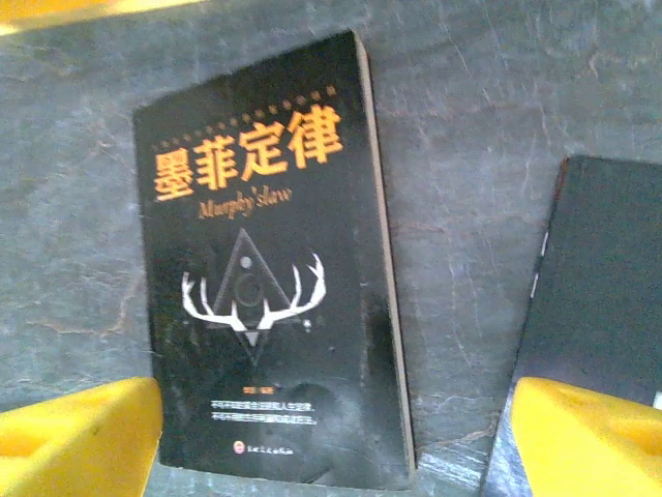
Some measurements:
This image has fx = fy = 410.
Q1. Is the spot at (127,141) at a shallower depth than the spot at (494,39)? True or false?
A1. false

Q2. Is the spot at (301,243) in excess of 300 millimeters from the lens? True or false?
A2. false

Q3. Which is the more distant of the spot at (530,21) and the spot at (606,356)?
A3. the spot at (530,21)

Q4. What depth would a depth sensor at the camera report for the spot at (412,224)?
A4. approximately 195 millimeters

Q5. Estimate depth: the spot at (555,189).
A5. approximately 170 millimeters

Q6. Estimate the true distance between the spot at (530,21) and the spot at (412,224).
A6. approximately 104 millimeters

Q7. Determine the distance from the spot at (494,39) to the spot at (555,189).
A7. approximately 75 millimeters

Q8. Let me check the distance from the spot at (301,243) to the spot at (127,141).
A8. approximately 152 millimeters

